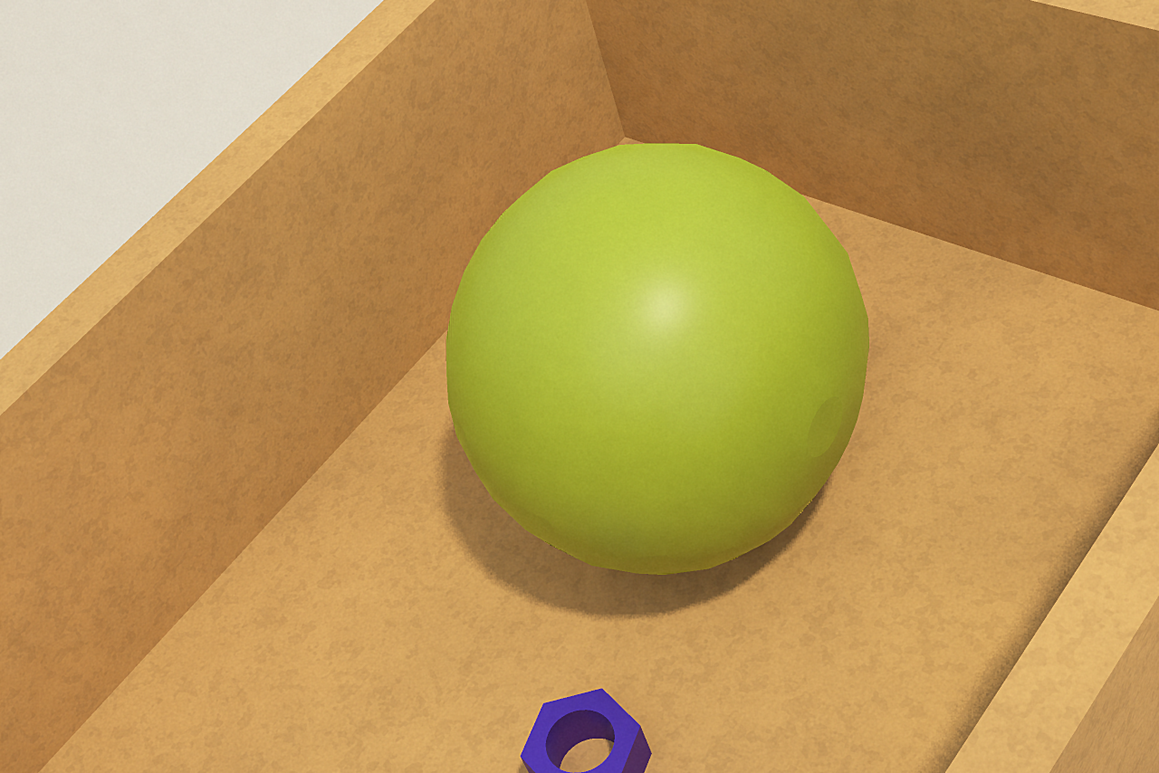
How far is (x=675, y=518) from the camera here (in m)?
0.31

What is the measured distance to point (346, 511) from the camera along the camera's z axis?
381mm

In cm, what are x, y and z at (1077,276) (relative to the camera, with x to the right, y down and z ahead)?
(10.3, -2.3, 37.2)

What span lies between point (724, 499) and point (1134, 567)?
0.262 feet

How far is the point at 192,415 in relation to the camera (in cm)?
35.5

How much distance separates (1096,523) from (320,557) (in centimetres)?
15.6

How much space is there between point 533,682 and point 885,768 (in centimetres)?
6.9

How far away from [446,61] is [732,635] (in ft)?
0.44

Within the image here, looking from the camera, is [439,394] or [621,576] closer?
[621,576]

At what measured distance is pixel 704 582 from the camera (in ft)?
1.14

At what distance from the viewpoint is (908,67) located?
1.175ft

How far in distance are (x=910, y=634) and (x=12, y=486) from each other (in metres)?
0.17

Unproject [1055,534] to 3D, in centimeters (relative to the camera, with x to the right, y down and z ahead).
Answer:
(8.9, 2.8, 33.5)

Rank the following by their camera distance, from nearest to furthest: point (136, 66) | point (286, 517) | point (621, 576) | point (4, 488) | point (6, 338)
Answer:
point (4, 488)
point (621, 576)
point (286, 517)
point (6, 338)
point (136, 66)

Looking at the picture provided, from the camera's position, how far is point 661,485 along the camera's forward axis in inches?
11.83

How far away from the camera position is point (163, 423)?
350mm

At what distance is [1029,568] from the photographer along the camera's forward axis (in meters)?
0.33

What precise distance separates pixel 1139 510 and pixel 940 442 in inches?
4.21

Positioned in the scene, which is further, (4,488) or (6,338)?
(6,338)

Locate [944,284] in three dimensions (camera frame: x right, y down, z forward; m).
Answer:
(0.078, -0.022, 0.383)

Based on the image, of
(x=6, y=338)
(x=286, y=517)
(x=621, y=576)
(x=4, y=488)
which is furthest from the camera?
(x=6, y=338)

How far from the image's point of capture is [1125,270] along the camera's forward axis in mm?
362
